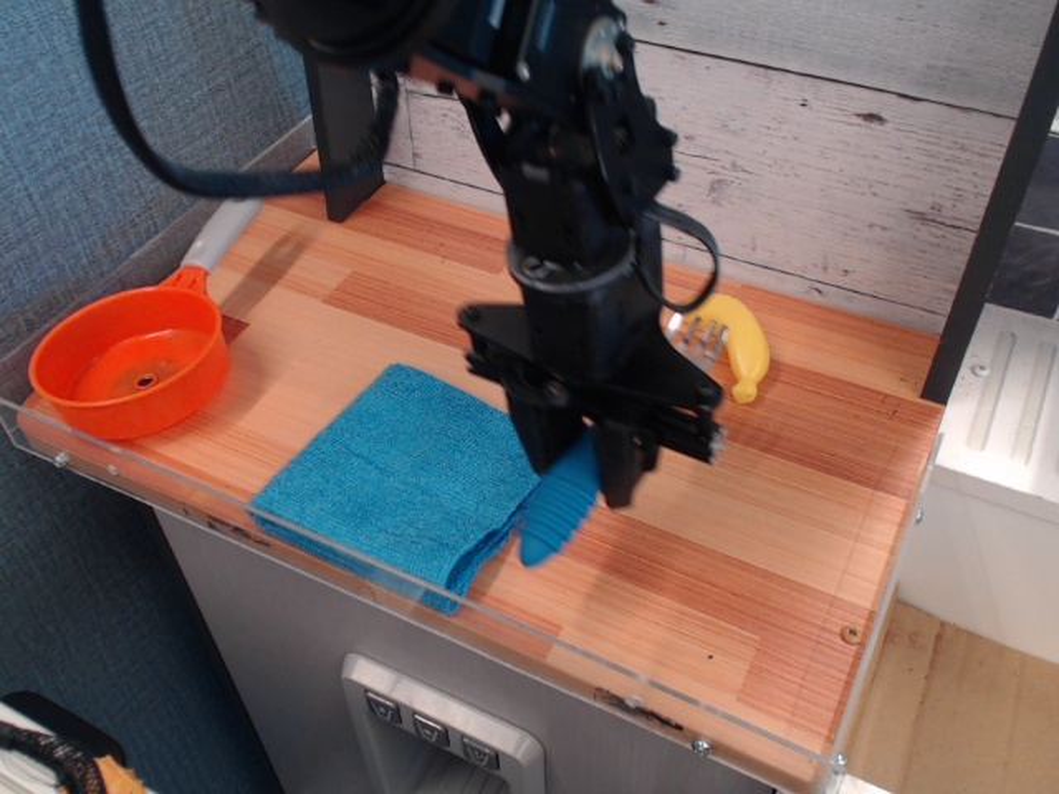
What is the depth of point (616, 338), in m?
0.333
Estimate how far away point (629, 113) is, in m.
0.272
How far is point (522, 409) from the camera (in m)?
0.364
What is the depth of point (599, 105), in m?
0.256
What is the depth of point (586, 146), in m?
0.288
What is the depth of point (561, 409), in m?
0.381
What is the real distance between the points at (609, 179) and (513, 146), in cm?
3.4
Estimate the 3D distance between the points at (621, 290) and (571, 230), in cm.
3.8
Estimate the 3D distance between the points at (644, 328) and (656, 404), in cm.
2.7
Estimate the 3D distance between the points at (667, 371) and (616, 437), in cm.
2.9
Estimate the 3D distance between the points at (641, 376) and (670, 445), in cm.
2.9
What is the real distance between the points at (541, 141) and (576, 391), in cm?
9.7
